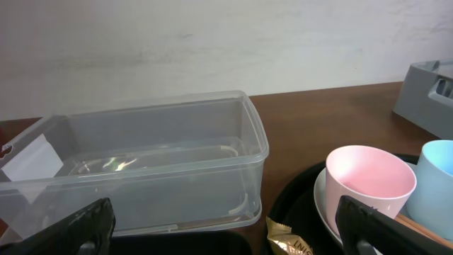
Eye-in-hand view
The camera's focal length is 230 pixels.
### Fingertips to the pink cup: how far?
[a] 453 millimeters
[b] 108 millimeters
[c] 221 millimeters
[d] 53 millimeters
c

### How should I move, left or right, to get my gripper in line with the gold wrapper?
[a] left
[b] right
b

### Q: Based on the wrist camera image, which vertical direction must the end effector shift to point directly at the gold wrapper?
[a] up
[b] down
b

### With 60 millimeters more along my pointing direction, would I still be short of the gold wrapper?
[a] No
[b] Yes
b

